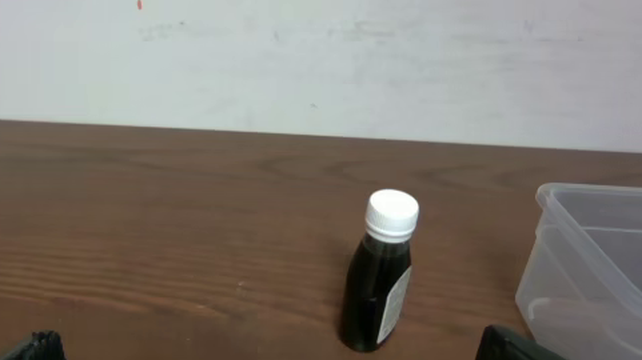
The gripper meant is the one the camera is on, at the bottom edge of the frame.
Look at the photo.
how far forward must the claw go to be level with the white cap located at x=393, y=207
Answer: 0.157 metres
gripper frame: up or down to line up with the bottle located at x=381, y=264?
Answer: Down
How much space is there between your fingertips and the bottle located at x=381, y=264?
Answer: 0.187 metres
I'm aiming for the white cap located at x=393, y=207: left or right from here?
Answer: Right
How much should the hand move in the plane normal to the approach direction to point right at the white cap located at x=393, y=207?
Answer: 0.078 metres right, 0.046 metres down
